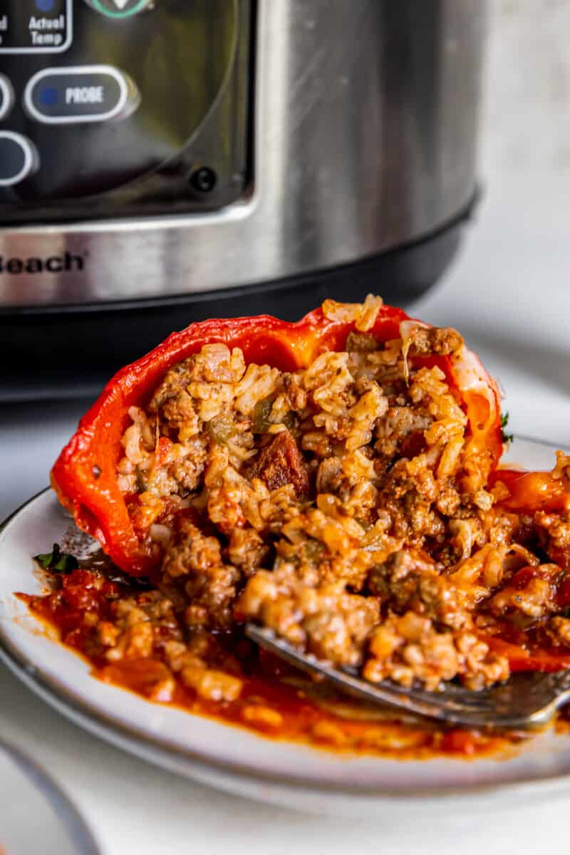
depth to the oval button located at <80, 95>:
0.380 meters
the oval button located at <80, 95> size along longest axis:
0.026 meters
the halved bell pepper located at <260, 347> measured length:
0.088 meters
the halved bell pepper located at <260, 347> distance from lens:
0.350 meters
